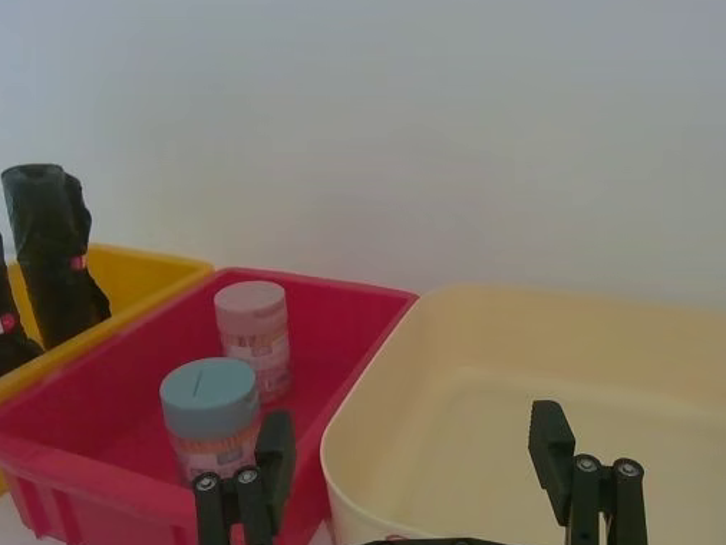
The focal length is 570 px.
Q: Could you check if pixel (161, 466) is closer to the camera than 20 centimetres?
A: Nope.
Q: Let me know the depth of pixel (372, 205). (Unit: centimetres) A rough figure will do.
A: 53 centimetres from the camera.
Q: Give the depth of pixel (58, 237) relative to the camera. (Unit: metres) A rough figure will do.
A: Roughly 0.43 metres from the viewpoint.
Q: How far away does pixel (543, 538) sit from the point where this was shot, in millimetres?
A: Around 301 millimetres.
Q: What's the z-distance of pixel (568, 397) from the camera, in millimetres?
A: Maybe 419 millimetres.
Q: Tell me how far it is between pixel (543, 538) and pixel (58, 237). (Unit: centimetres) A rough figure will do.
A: Close to 39 centimetres.
